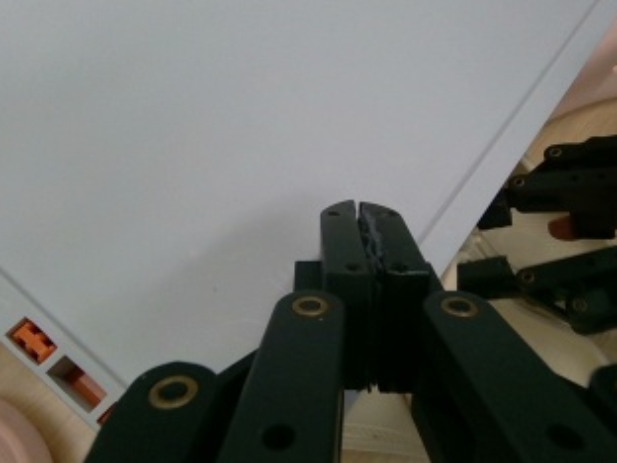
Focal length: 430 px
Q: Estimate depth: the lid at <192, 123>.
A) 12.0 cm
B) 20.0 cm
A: A
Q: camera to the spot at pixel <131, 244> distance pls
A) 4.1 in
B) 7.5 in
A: A
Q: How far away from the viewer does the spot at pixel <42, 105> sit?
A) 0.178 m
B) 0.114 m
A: B
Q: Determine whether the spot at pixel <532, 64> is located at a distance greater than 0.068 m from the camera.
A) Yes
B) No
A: A
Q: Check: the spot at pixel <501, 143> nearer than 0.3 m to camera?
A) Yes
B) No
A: A
